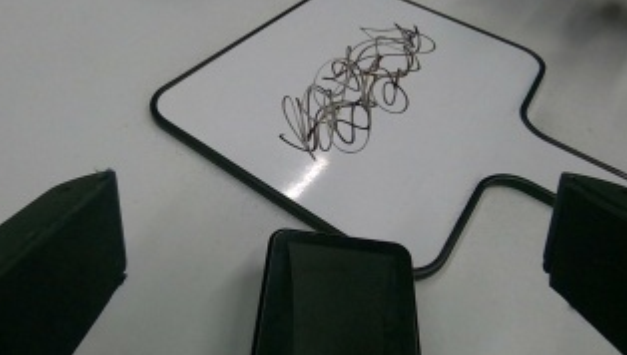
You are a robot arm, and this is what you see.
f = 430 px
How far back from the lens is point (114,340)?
148 millimeters
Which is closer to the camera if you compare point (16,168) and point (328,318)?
point (328,318)
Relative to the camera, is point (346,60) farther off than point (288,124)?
yes
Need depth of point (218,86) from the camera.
234 millimeters
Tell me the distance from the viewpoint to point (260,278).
169 millimeters
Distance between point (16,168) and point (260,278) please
120 millimeters
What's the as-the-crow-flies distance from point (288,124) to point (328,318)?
112 millimeters
